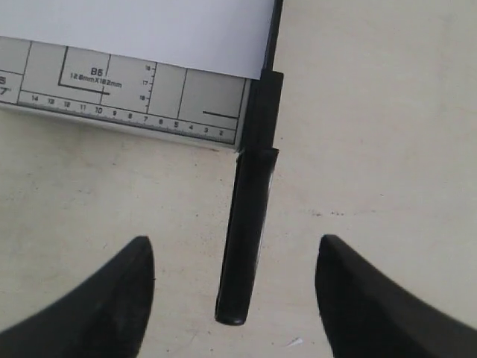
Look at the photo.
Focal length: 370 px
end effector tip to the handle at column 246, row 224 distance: 3 inches
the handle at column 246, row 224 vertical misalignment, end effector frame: down by 1 inch
